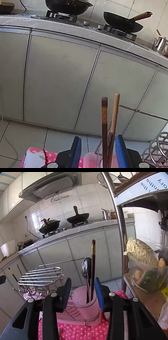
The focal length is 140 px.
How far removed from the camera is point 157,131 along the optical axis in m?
1.068

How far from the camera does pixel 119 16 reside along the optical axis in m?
0.835

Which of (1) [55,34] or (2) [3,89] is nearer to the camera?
(1) [55,34]

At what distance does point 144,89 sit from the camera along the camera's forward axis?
0.872 metres

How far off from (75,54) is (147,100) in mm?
584

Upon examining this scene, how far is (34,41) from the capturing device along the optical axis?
0.710m

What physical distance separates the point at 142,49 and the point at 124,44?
11.5 centimetres

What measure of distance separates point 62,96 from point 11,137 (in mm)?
489

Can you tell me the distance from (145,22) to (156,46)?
331 mm

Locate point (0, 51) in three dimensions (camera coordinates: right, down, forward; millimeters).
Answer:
(-502, -210, 712)

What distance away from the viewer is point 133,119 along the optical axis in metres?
0.988

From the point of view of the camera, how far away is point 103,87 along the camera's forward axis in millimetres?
857

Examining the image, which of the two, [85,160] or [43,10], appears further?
[43,10]

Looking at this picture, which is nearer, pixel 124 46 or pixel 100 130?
pixel 124 46

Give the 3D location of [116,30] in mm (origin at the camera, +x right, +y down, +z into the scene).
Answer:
(232, -406, 971)

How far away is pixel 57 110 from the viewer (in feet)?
3.021

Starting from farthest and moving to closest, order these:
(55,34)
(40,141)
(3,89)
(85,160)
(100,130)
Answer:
(100,130)
(40,141)
(3,89)
(55,34)
(85,160)

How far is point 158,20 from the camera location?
3.791ft

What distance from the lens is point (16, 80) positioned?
805 mm

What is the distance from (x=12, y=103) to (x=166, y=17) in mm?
1582

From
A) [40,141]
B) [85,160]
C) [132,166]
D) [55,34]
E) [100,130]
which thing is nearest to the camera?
[132,166]

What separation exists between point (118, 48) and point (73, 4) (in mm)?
400

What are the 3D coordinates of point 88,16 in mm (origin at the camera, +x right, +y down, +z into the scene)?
(28, -611, 1163)
